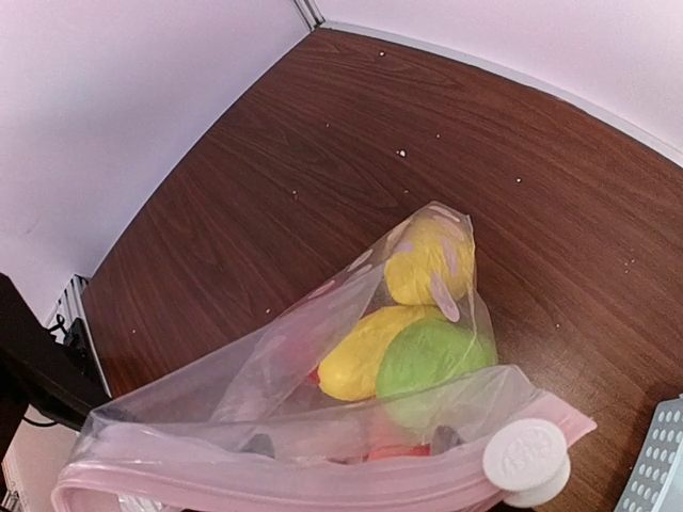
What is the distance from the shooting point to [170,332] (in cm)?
43.6

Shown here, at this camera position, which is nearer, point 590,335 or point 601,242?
point 590,335

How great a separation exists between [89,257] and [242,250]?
0.433 meters

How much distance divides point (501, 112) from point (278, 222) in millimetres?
304

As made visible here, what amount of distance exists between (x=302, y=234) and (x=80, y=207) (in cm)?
46.8

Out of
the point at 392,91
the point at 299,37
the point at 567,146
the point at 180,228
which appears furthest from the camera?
the point at 299,37

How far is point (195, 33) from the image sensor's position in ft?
1.692

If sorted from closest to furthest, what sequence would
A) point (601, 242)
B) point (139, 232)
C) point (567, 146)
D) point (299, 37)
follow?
point (601, 242) → point (567, 146) → point (139, 232) → point (299, 37)

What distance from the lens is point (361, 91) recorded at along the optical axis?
1.585ft

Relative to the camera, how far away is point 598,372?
24.6 centimetres

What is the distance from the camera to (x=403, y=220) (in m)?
0.374

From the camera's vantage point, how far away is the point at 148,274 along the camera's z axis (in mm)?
498

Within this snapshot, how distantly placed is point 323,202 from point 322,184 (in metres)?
0.027

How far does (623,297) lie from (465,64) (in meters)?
0.358

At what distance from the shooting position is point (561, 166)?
0.330 m

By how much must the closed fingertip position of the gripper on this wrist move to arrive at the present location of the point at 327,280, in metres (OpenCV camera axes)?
(-0.022, -0.027, 0.288)

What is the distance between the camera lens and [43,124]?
0.417m

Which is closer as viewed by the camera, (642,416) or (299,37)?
(642,416)

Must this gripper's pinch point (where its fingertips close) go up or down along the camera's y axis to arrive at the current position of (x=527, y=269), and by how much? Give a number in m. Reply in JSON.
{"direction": "up", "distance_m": 0.040}

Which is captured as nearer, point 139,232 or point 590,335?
point 590,335

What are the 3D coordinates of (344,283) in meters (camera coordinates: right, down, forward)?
(-0.003, 0.029, 0.361)

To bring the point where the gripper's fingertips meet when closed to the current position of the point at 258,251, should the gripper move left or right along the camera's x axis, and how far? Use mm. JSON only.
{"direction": "left", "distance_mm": 109}

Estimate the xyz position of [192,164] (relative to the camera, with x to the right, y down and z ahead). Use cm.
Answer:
(-26.1, -15.1, 56.4)

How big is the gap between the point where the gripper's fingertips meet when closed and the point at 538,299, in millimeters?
264

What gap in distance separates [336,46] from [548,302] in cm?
52.4

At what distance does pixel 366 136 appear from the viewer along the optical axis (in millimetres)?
443

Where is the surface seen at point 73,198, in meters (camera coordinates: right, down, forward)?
(-0.501, -0.100, 0.526)
